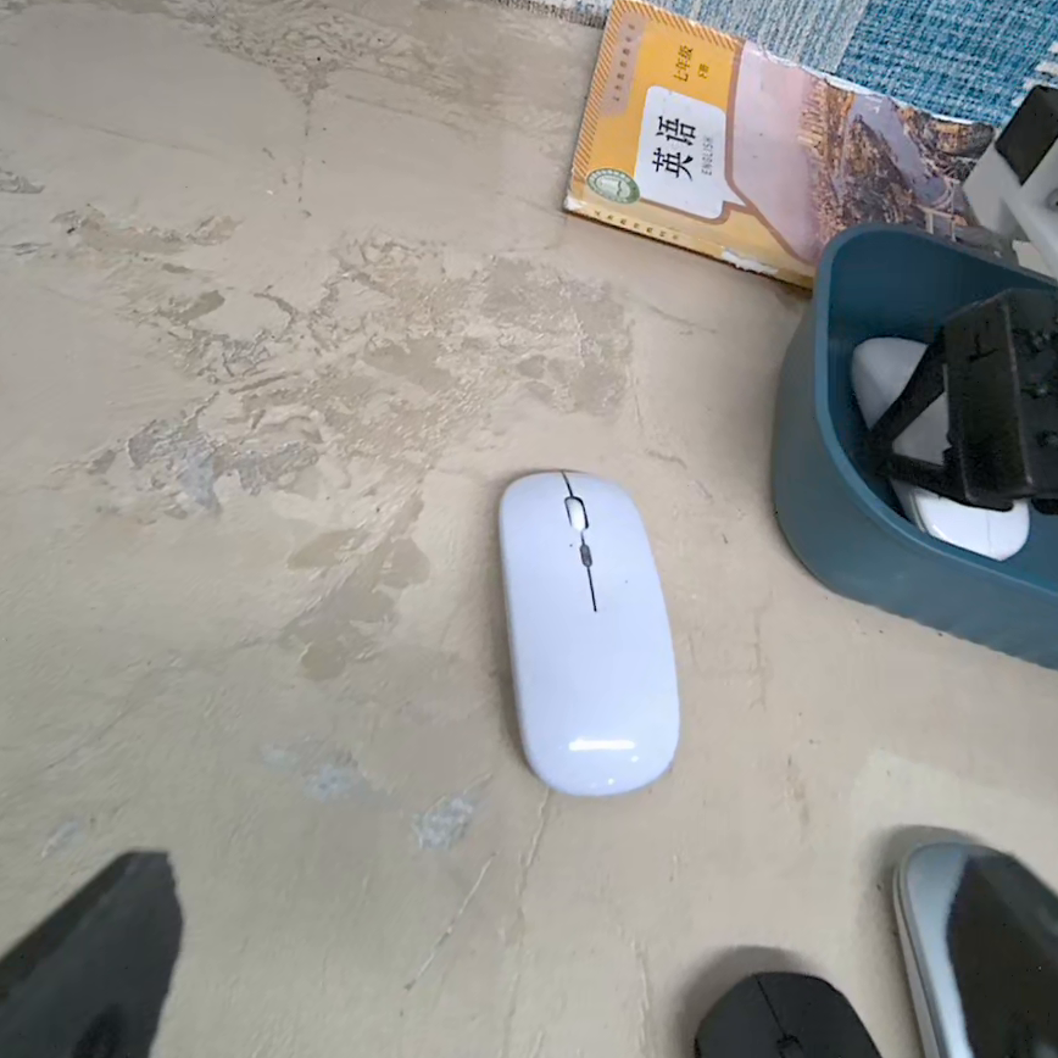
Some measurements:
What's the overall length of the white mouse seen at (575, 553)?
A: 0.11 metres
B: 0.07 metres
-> A: 0.11 metres
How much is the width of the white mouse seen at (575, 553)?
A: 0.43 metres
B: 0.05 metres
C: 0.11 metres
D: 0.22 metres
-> B: 0.05 metres
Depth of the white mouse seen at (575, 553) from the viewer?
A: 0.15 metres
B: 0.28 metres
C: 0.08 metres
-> B: 0.28 metres
